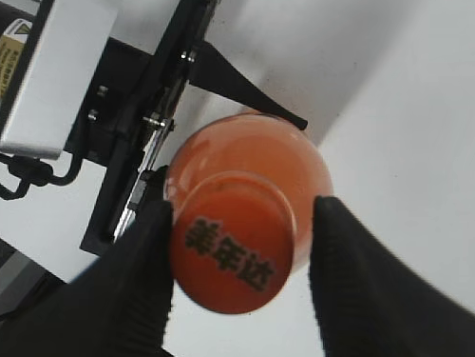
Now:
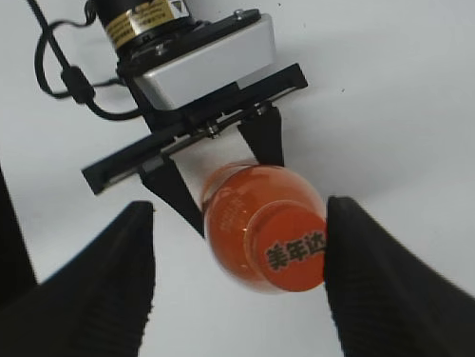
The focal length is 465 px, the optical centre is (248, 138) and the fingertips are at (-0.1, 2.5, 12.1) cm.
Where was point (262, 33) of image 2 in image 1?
out of view
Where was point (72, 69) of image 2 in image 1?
[15, 159]
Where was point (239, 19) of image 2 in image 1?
[42, 2]
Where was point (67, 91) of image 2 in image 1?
[22, 180]
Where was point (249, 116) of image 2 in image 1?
[187, 71]
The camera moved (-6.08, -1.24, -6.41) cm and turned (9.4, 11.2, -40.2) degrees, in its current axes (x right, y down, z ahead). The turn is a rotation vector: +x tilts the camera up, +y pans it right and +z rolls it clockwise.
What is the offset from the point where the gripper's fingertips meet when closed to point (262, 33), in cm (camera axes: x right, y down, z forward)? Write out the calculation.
Match in image 1: out of view, so can't triangulate
Depth ≈ 22.8 cm
Right of the camera = (x - centre x) * depth / focal length = (262 - 248) * 22.8 / 465 = 0.7 cm
Down from the camera = (y - centre y) * depth / focal length = (33 - 138) * 22.8 / 465 = -5.1 cm
Offset = (right, down, depth) - fingertips = (0.7, -5.1, 22.8) - (-0.1, 2.5, 12.1) = (0.8, -7.6, 10.7) cm
Would closing now pinch that exact spot? no
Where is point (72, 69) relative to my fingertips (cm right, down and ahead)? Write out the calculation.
Match in image 1: (15, 159)
Lens distortion: small
With the camera's turn undone = (15, 159) rotated by (-9.4, -11.2, 40.2) degrees = (-81, 29)
Shift in x = -81 - 72 = -153 px
Pixels from centre = -81 - 248 = -329 px
Depth = (focal length * move right - pixels from centre * move ahead) / shift = (465 * (-6.08) - (-329) * (-6.41)) / (-153) = (-2827.2 - 2108.89) / (-153) = -4936.09 / (-153) = 32.3 cm
Right of the camera ≈ -12.1 cm
Down from the camera ≈ -4.7 cm
Offset = (right, down, depth) - fingertips = (-12.1, -4.7, 32.3) - (-0.1, 2.5, 12.1) = (-12.0, -7.2, 20.2) cm
Would closing now pinch that exact spot? no
